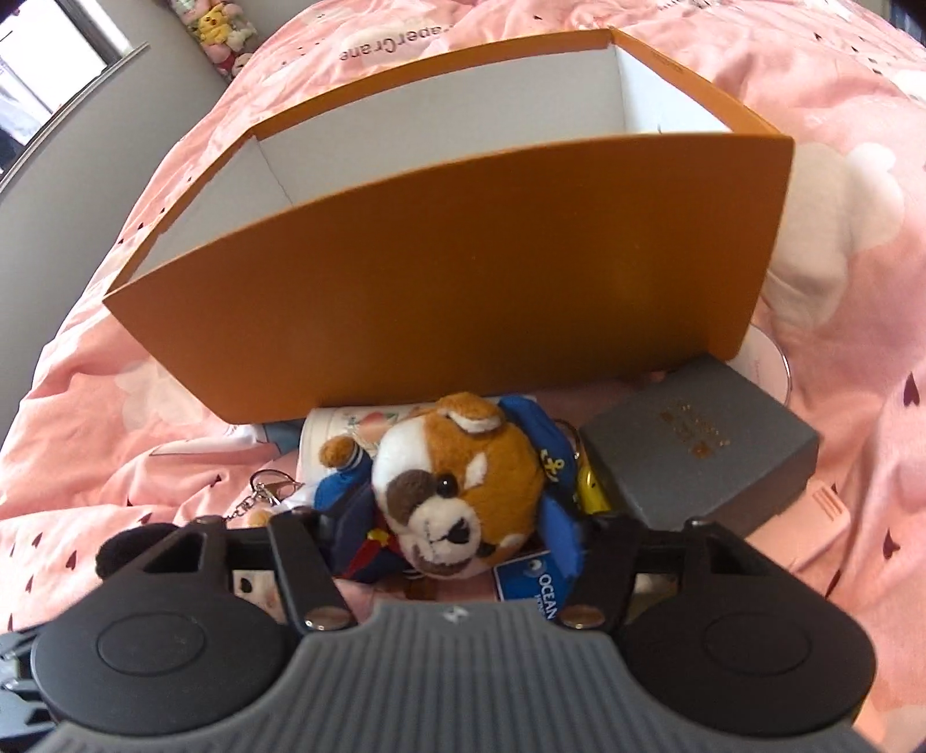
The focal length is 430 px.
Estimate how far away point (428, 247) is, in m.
0.14
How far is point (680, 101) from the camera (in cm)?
16.1
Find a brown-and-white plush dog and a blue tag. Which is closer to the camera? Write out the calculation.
Brown-and-white plush dog: pixel (458, 476), depth ≈ 12.7 cm
Blue tag: pixel (532, 576), depth ≈ 16.6 cm
Depths: 12.7 < 16.6
Closer to the camera: brown-and-white plush dog
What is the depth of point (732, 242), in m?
0.13
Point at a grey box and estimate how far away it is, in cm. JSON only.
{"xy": [699, 443], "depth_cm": 14.0}
